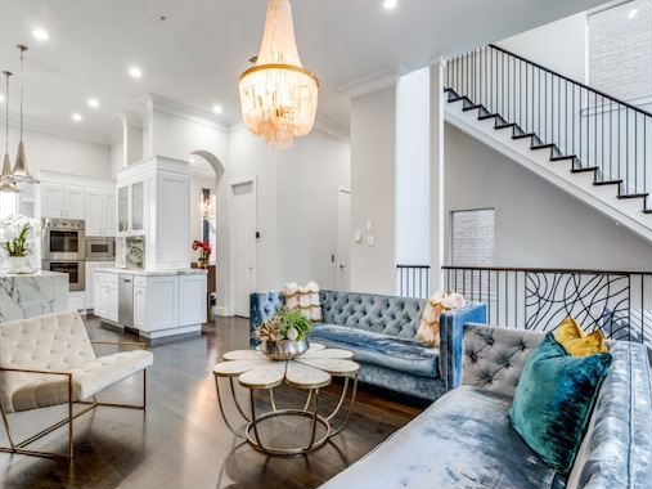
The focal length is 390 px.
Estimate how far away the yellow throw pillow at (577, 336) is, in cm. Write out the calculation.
Edge pixels: (555, 328), (606, 352)
True size ≈ 25.1 cm
Apparent size = √((606 − 555)² + (352 − 328)²) = 56 px
Depth = focal length × true size ÷ apparent size = 390 × 25.1 ÷ 56 = 174.8 cm
